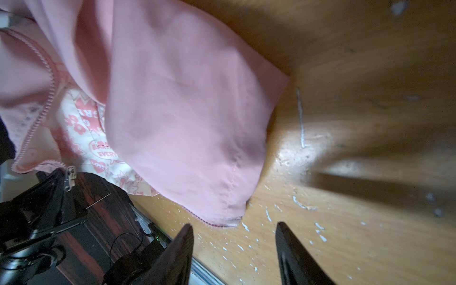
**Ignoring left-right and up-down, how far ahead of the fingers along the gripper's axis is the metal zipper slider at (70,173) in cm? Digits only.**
13.1

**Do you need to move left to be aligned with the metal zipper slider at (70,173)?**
Yes.

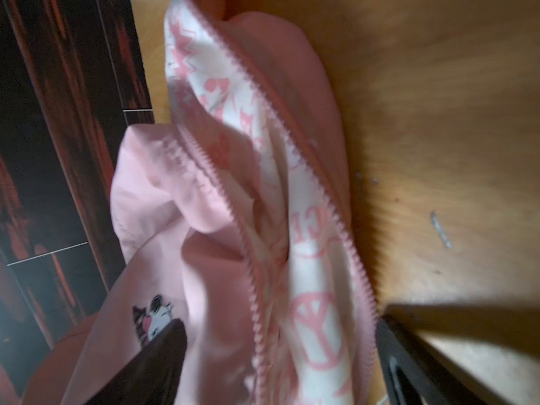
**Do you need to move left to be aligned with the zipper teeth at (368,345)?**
No.

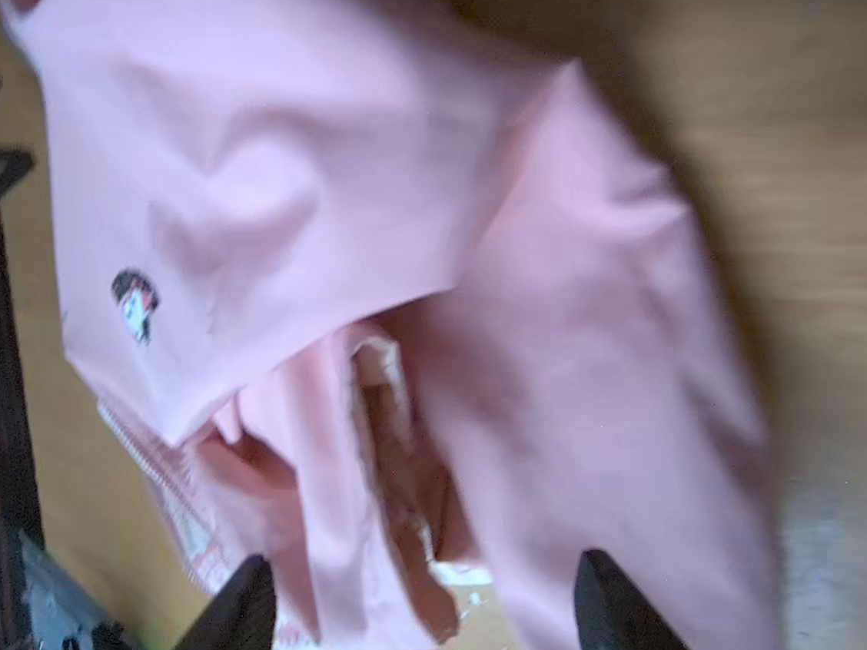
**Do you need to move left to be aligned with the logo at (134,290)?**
Yes.

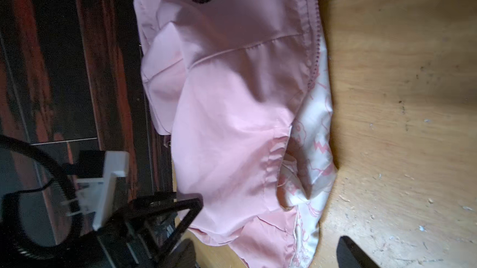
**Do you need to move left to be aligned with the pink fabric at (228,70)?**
Yes.

